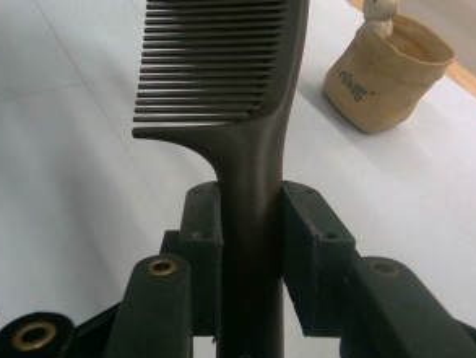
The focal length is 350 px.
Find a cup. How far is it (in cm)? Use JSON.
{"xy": [387, 77], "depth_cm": 28.1}
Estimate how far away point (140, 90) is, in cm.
9.2
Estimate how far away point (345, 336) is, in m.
0.071
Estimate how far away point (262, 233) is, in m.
0.088
